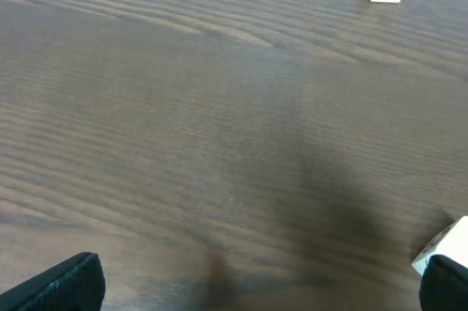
> Please say if the white block near (x=463, y=248) is on the left or right of the tool.
right
> Estimate the distance from the camera to the white block near (x=463, y=248). [inches]
~6.8 in
